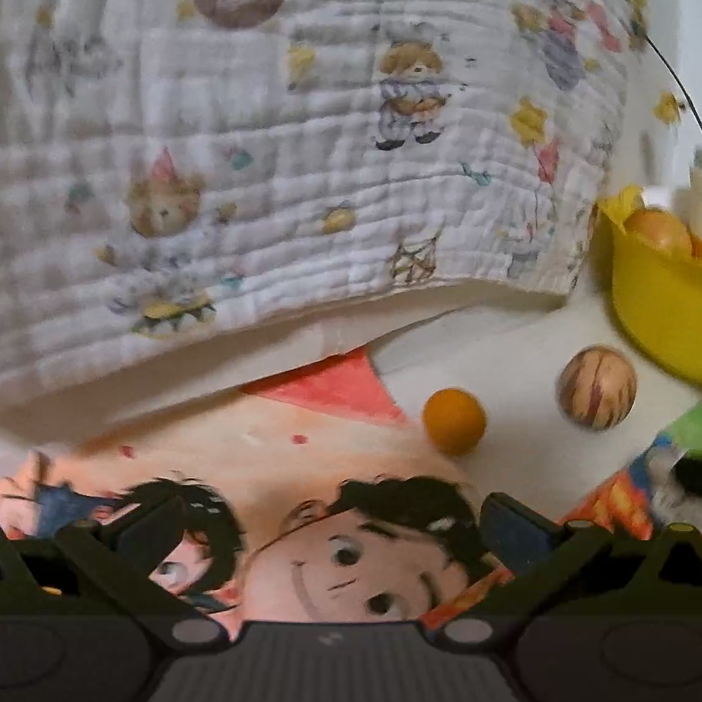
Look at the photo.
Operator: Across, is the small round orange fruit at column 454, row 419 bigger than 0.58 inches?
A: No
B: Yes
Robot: B
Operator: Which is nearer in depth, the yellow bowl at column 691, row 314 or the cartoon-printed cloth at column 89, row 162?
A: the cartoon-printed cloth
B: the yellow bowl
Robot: A
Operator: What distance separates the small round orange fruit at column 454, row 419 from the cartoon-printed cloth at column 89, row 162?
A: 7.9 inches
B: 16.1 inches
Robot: A
